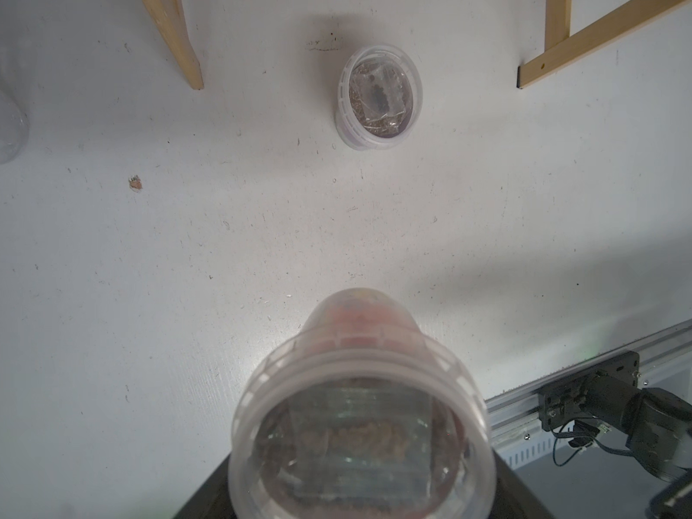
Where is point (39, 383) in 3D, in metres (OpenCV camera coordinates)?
(-0.270, 0.103, 0.250)

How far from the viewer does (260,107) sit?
0.272m

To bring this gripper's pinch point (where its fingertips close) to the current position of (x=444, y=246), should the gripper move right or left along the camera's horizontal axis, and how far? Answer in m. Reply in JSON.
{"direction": "right", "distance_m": 0.117}

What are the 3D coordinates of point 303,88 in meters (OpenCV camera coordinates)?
(-0.038, -0.148, 0.281)

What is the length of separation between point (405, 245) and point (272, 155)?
165mm

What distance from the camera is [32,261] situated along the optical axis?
0.784 ft

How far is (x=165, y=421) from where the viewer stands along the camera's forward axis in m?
0.285

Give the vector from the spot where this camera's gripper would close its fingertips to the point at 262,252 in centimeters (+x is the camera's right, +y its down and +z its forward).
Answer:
(-8.2, -6.1, 19.8)

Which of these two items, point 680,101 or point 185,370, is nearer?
point 185,370

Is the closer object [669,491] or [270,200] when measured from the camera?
[669,491]

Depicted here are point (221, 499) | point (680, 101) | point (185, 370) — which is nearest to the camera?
point (221, 499)

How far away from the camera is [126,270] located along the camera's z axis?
0.258 m

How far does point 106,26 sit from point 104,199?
122 mm

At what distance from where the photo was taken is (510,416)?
0.414 metres

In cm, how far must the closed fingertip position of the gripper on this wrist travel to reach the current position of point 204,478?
31.2

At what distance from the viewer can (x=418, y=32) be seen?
0.305m

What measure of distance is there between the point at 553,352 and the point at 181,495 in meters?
0.514

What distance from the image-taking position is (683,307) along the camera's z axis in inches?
19.44

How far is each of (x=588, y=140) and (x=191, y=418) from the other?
56.7cm

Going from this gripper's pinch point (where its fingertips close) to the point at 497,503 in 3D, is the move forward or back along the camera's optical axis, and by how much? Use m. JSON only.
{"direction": "back", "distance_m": 0.028}

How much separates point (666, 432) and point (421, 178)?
38.3cm

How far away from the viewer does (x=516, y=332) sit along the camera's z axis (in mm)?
399

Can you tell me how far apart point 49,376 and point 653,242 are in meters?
0.770

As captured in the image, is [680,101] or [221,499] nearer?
[221,499]

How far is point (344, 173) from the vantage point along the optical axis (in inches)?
11.90

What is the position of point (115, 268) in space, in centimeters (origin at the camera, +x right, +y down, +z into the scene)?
(-20.2, 0.9, 25.6)

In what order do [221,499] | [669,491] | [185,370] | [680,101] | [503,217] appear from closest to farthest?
[221,499], [669,491], [185,370], [503,217], [680,101]
